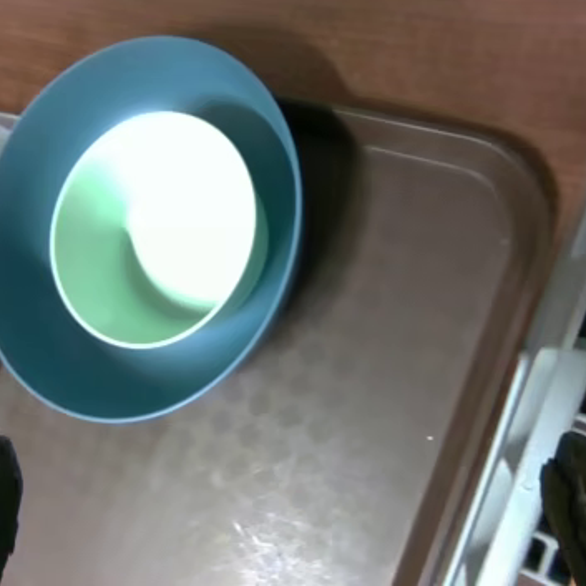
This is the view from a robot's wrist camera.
how much do i slide the jaws over and up or down so they're lined up on the brown tray @ 296,483
I need it in millimetres. Format: JSON Use signs: + is left and up.
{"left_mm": -10, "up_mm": -133}

Along the approach axis only, how far from the fingertips to the dark blue plate @ 107,384? I need it in millimetres. Format: JSON
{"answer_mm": 172}

How far do I need to slide sideways to line up with the dark blue plate @ 107,384? I need it in millimetres. Format: JSON Use signs: + is left.
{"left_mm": 92}

What's the along-axis gap between the gripper tips and the brown tray @ 296,483? I need it in millimetres. Format: JSON
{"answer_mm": 134}

